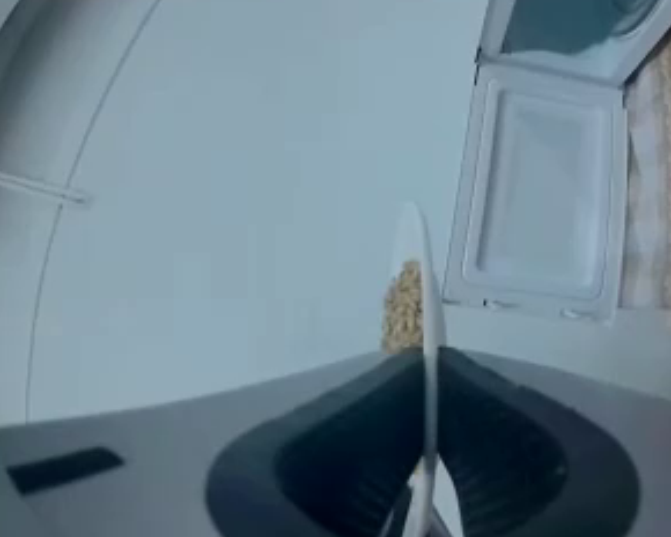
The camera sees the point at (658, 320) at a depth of 602 millimeters.
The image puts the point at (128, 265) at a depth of 907 millimeters.
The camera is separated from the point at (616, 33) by 299 millimeters.
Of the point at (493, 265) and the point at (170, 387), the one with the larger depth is the point at (170, 387).
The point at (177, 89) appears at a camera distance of 933 millimeters.
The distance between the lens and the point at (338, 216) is 794 millimeters.
